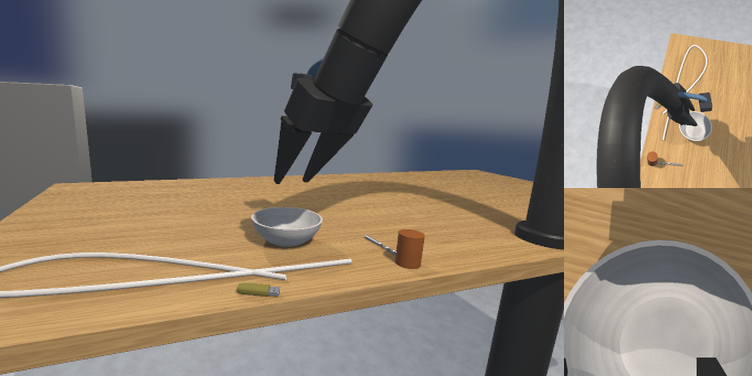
Tell me: pixel [716, 306] or pixel [568, 205], which is nearer the camera?
a) pixel [716, 306] b) pixel [568, 205]
a
Report the depth value at the bowl at [655, 342].
a) 87.3 centimetres b) 44.1 centimetres c) 22.2 centimetres
c
pixel [594, 204] or pixel [742, 359] nearer to camera
a) pixel [742, 359] b) pixel [594, 204]
a
What distance separates pixel [630, 281] from the camera?
a) 21.9 centimetres b) 7.2 centimetres c) 12.5 centimetres
a
Is pixel [744, 189] at less than 60 centimetres from the camera?
a) No b) Yes
b
What's the z-distance of pixel [640, 195] from the camera?
a) 11.3 centimetres b) 24.5 centimetres
b
